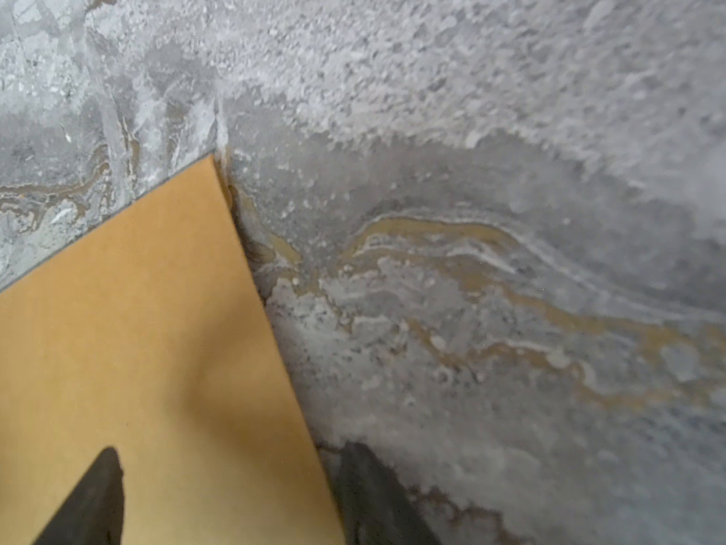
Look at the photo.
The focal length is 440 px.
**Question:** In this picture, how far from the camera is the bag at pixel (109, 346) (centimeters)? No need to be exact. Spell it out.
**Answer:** twelve centimetres

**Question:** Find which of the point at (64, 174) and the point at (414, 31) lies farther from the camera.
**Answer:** the point at (64, 174)

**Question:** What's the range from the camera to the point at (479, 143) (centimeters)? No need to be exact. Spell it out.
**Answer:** ten centimetres

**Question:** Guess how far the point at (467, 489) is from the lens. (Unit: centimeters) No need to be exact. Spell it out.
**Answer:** ten centimetres

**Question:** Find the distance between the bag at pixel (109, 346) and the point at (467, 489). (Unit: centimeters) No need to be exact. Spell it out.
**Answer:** ten centimetres

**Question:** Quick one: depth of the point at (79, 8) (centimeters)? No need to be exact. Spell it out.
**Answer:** twelve centimetres

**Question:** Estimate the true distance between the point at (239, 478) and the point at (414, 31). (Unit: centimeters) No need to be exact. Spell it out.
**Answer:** eleven centimetres

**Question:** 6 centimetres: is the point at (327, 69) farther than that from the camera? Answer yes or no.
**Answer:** yes

